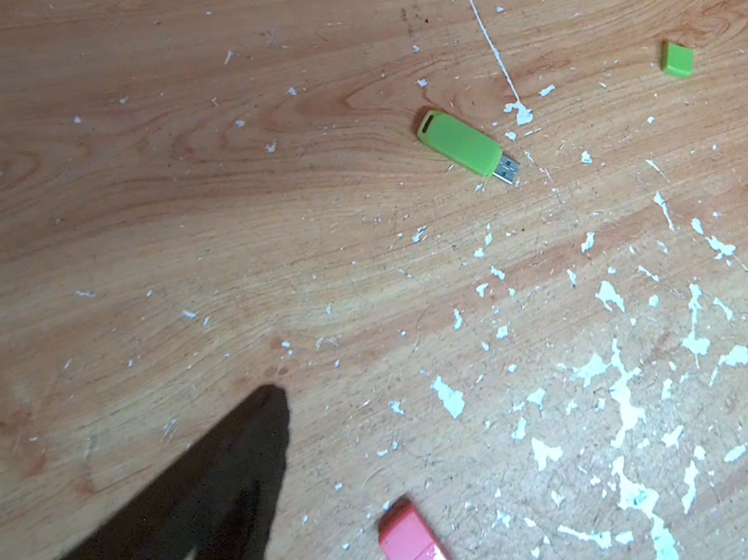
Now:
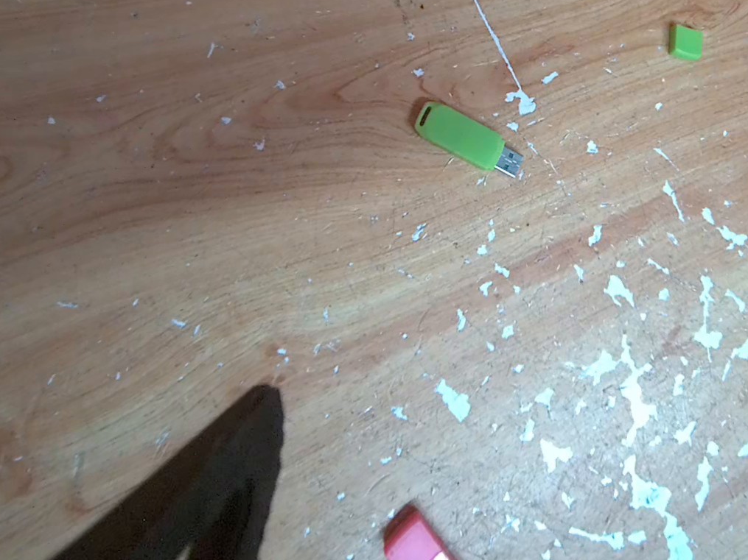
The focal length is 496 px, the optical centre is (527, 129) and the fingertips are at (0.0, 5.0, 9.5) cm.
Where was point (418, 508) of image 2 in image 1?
[412, 500]
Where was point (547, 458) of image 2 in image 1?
[538, 457]
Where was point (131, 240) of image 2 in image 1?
[147, 234]
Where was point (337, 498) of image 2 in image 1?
[335, 488]
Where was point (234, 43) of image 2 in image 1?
[250, 51]
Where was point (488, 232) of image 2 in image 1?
[485, 236]
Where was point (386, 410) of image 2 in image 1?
[384, 405]
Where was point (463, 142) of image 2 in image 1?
[463, 149]
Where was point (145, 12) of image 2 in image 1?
[168, 20]
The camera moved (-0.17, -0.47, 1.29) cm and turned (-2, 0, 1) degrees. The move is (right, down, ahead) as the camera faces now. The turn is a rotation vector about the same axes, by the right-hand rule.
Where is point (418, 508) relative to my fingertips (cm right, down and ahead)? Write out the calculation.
In image 1: (412, 500)
Lens distortion: small
Without the rotation = (412, 500) rotated by (2, 0, -1) degrees = (421, 476)
Disparity in y = 476 - 508 = -32 px
Pixels from centre = 476 - 129 = 347 px
Depth = (focal length · move down - pixels from centre · move ahead) / disparity = (496 · (-0.47) - 347 · 1.29) / (-32) = (-233.12 - 447.63) / (-32) = -680.75 / (-32) = 21.3 cm
Right of the camera ≈ -4.7 cm
Down from the camera ≈ 15.3 cm
From the fingertips = (right, down, depth) - fingertips = (-4.7, 15.3, 21.3) - (0.0, 5.0, 9.5) = (-4.7, 10.3, 11.8) cm
Would the fingertips close on that exact spot? no
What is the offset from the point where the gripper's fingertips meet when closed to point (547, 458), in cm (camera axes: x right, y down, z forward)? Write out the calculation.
In image 1: (538, 457)
Lens distortion: small
Without the rotation = (538, 457) rotated by (2, 0, -1) degrees = (543, 432)
Disparity in y = 432 - 458 = -26 px
Pixels from centre = 432 - 129 = 303 px
Depth = (focal length · move down - pixels from centre · move ahead) / disparity = (496 · (-0.47) - 303 · 1.29) / (-26) = (-233.12 - 390.87) / (-26) = -623.99 / (-26) = 24.0 cm
Right of the camera ≈ 1.0 cm
Down from the camera ≈ 15.0 cm
From the fingertips = (right, down, depth) - fingertips = (1.0, 15.0, 24.0) - (0.0, 5.0, 9.5) = (1.0, 10.0, 14.5) cm
Would the fingertips close on that exact spot? no
